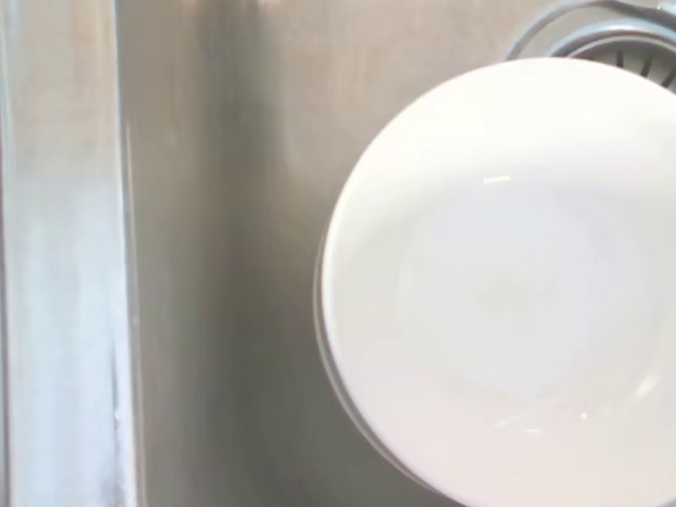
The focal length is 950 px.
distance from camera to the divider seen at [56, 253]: 0.230 meters
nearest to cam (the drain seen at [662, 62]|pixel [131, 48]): Pixel [131, 48]
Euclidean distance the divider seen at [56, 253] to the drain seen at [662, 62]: 0.318 meters
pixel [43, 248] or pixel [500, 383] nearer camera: Pixel [43, 248]
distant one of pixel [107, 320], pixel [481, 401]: Pixel [481, 401]
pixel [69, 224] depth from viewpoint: 0.230 meters
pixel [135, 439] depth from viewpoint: 0.232 meters
